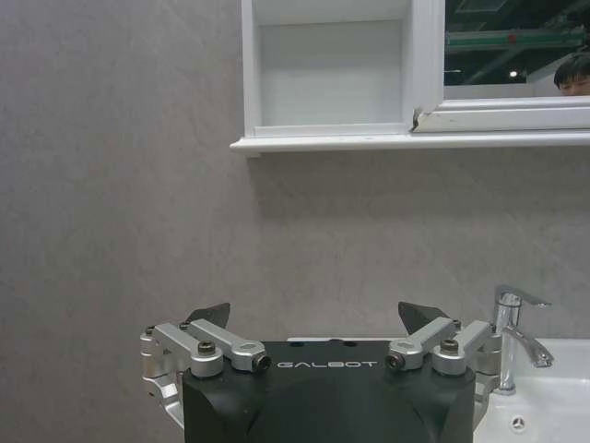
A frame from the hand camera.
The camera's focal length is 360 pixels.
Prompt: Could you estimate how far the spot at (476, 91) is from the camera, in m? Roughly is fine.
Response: 0.63 meters

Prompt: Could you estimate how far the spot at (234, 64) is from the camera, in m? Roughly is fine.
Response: 0.70 meters

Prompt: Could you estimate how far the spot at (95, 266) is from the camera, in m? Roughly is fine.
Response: 0.75 meters

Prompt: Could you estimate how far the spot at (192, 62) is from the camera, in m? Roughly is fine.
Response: 0.70 meters

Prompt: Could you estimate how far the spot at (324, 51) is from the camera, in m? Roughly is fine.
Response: 0.69 meters

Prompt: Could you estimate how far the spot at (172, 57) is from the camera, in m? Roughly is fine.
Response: 0.70 meters

